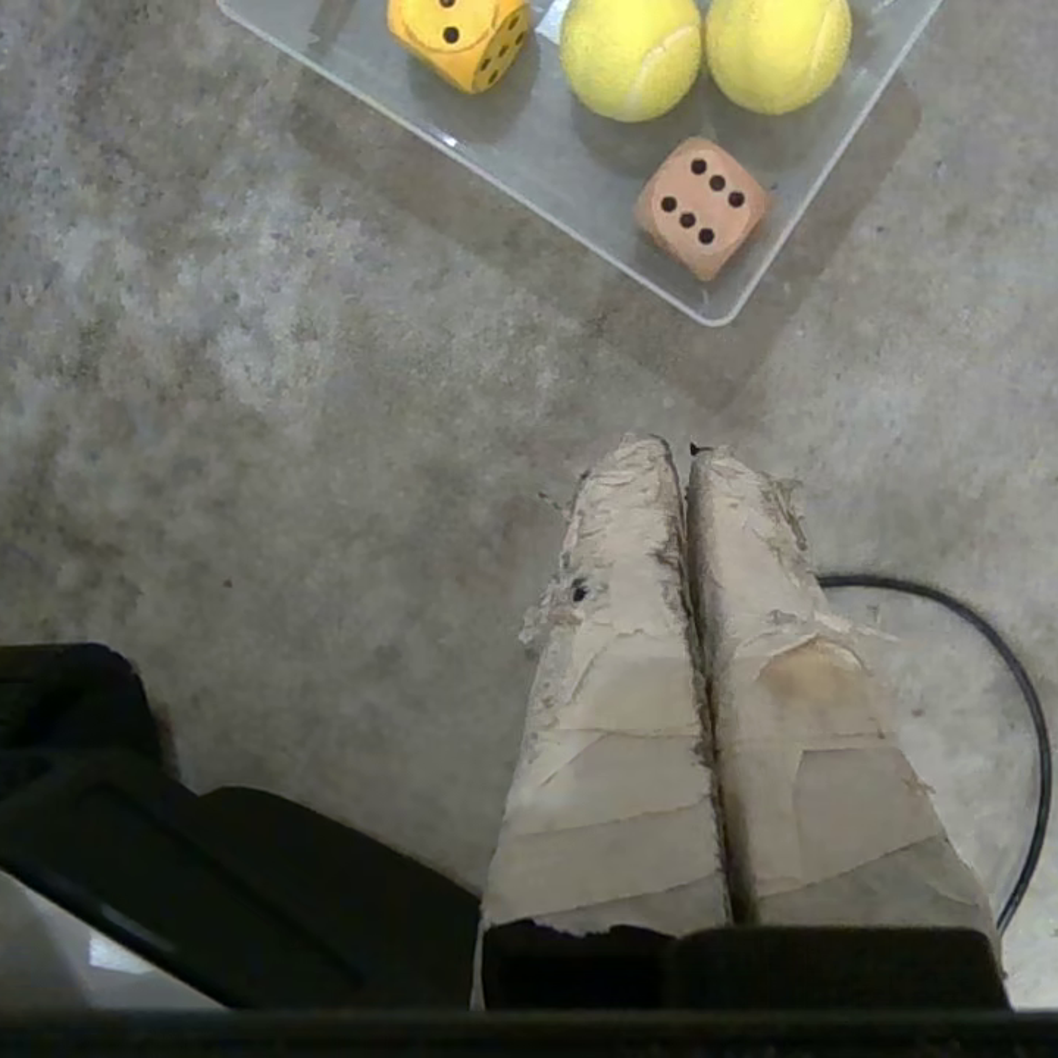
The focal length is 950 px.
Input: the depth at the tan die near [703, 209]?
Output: about 42.6 cm
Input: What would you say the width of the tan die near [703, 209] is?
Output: about 5.1 cm
